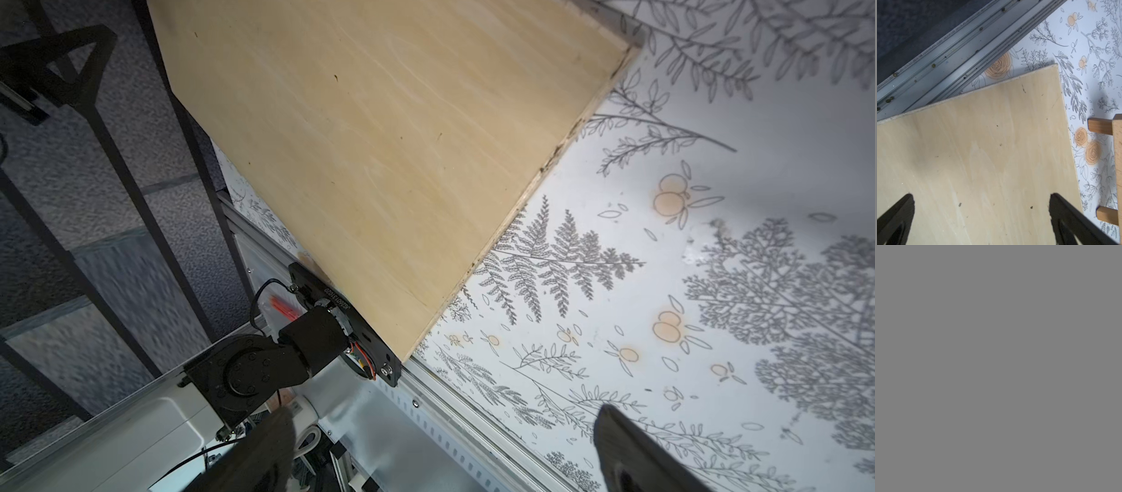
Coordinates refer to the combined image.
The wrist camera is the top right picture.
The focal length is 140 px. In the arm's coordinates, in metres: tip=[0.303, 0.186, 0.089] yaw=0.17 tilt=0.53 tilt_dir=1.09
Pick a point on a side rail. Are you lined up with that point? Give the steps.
Side rail: at (930, 68)
Where the gripper would land: (961, 164)
Error right in the image: about -0.031 m
Error up in the image: about 0.110 m
Image right, in the arm's axes = (cos(yaw), sin(yaw)) = (cos(0.17), sin(0.17)) = (0.986, 0.169)
Image up, in the arm's axes = (-sin(yaw), cos(yaw)) = (-0.169, 0.986)
Move = error right * image right + error up * image up = -0.031 * (0.986, 0.169) + 0.110 * (-0.169, 0.986) = (-0.049, 0.103) m
New position = tip + move = (0.303, 0.186) + (-0.049, 0.103) = (0.254, 0.289) m
Length of the move = sqrt((-0.049)^2 + 0.103^2) = 0.114 m
Lined up (within 0.02 m)? 0.114 >= 0.02, so no
